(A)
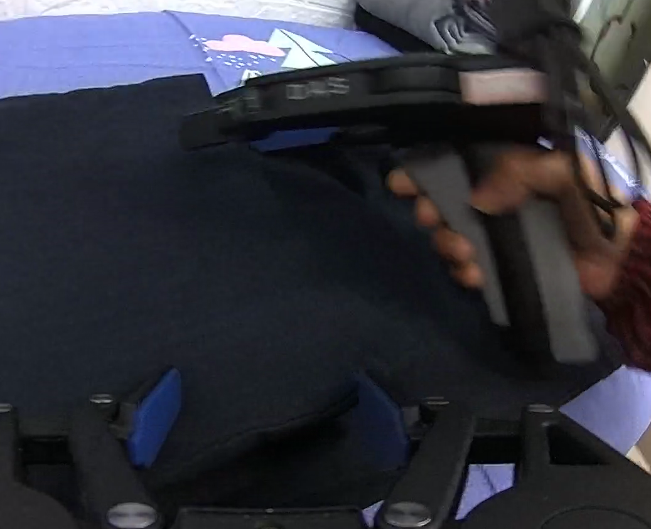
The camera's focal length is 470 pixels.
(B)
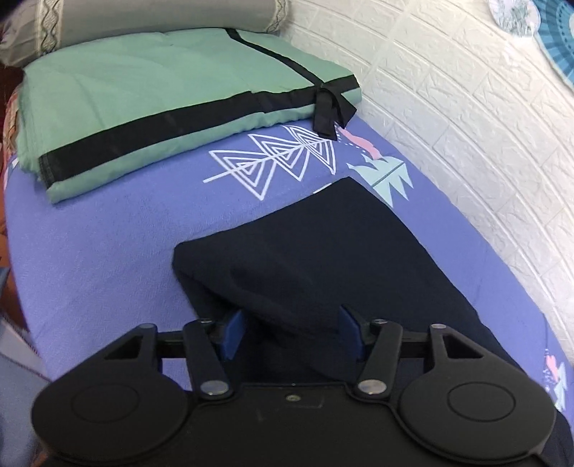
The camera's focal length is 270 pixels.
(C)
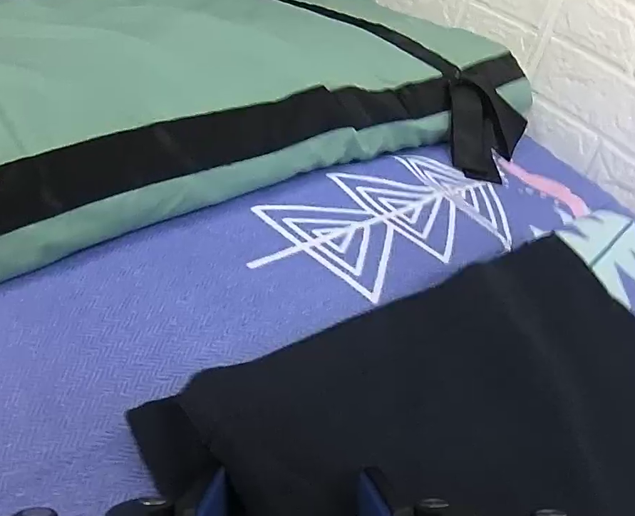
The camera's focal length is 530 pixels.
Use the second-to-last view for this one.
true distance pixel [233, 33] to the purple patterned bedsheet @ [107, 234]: 47.2 centimetres.
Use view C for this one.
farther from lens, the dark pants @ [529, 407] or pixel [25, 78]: Pixel [25, 78].
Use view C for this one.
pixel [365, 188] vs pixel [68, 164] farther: Pixel [365, 188].
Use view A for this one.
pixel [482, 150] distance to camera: 16.6 centimetres.
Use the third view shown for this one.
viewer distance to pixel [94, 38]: 27.8 centimetres.
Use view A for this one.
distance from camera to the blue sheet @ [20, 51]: 30.3 centimetres.
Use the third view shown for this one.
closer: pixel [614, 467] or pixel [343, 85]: Pixel [614, 467].
